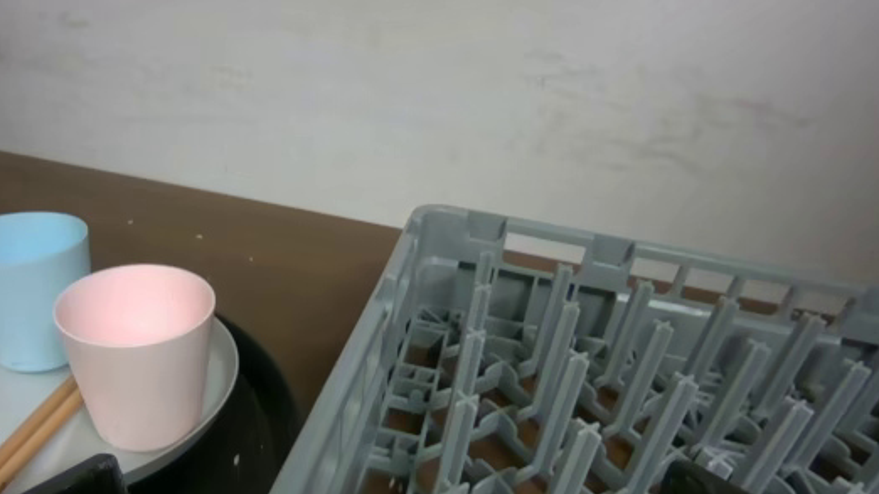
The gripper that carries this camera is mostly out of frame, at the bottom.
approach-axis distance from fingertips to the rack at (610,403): 9.8 in
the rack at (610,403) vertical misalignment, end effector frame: down 6.6 in
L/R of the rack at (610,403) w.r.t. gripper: right
